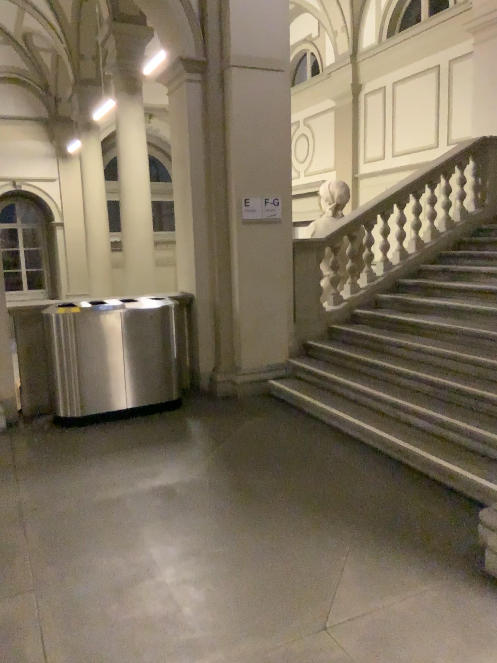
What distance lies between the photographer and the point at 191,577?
2.53 m

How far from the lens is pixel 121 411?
491 cm

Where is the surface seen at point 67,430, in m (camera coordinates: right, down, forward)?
(-1.49, 0.88, 4.59)

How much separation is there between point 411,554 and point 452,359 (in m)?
2.22

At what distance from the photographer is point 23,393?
16.4 feet

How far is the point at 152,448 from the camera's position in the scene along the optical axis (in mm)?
4141

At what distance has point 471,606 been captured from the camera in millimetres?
2297

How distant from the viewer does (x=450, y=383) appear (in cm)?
419

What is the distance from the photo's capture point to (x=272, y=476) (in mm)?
3592

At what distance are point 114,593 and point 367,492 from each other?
159cm

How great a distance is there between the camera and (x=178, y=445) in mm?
4184

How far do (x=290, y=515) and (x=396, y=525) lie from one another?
1.87 feet

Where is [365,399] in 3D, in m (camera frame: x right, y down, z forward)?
(0.98, 0.62, 4.63)

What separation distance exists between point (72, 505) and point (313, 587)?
1561mm

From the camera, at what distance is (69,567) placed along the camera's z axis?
2645 millimetres

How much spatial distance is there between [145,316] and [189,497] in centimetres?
198

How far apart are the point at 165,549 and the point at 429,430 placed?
2.04 m

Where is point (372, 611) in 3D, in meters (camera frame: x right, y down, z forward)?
(0.51, 1.18, 2.27)
